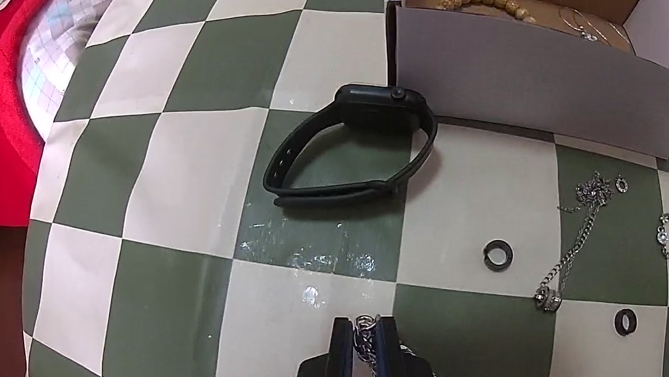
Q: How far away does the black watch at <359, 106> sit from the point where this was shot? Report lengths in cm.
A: 14.5 cm
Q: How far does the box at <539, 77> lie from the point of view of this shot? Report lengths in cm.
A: 12.6 cm
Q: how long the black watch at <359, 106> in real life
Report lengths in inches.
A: 2.9 in
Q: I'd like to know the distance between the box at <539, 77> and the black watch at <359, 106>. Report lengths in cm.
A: 7.9 cm
